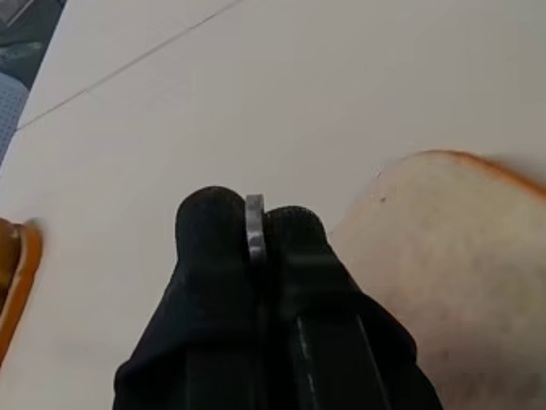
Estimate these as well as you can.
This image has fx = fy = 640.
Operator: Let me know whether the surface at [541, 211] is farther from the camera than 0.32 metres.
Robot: no
